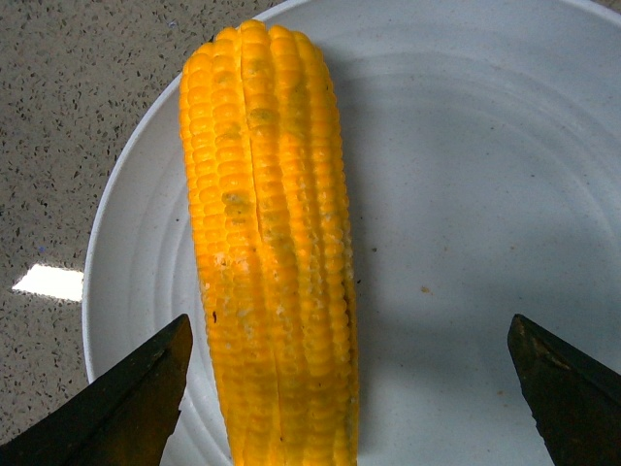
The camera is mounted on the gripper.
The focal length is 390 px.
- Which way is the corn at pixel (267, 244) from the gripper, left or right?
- left
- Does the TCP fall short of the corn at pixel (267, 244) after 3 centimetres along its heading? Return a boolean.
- false
